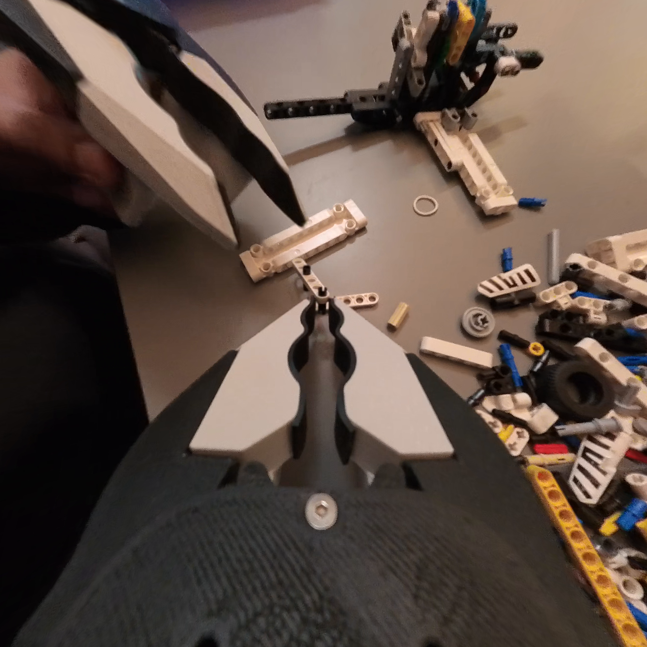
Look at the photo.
### Which one is less deep in the scene, the surface at x=465, y=14 or the surface at x=131, y=222?
The surface at x=131, y=222, I think.

### I want to know how far the surface at x=185, y=454 is from the camera.
About 6.3 cm from the camera.

### how much further is the surface at x=410, y=70 than the surface at x=642, y=344 from the cam
That's about 4.3 cm.

### depth of the surface at x=623, y=39
Estimated at 23.9 cm.

